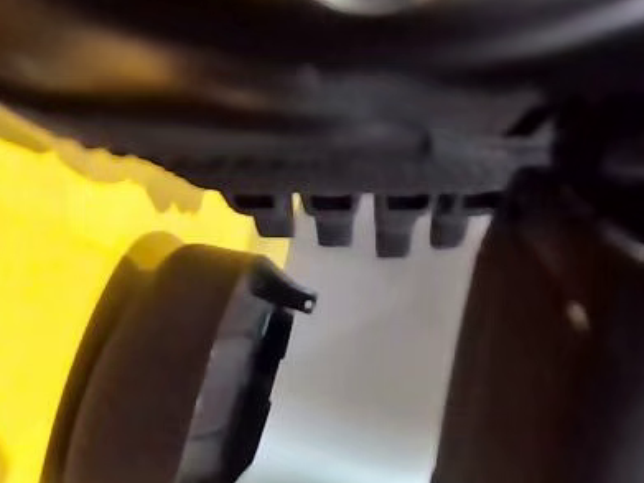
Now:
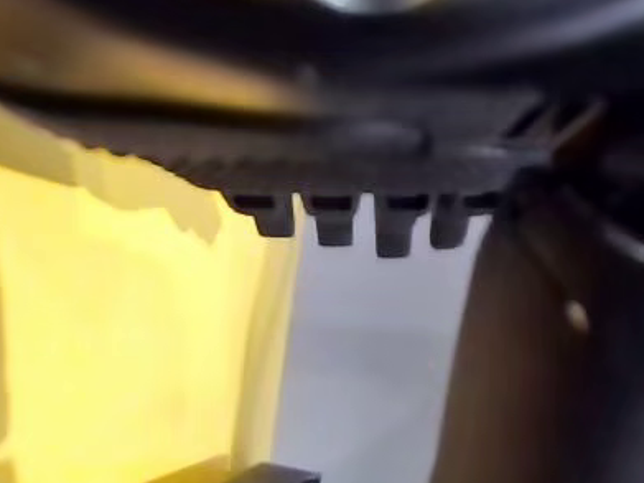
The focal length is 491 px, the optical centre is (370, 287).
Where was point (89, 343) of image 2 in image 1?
hidden
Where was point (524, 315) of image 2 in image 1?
on the gripper
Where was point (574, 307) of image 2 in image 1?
on the gripper
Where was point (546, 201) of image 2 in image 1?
on the gripper
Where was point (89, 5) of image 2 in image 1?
on the gripper
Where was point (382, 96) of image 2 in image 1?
on the gripper
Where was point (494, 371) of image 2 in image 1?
on the gripper
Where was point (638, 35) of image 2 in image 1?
on the gripper
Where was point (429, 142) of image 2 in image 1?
on the gripper
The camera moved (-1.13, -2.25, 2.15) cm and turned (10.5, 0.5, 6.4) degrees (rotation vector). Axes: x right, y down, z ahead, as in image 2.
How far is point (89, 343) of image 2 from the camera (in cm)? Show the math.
Match in image 1: hidden, so can't triangulate
Estimated depth ~ 15.0 cm
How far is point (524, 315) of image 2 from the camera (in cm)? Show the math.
Match in image 1: it moves with the camera, so can't triangulate
Estimated depth ~ 5.5 cm
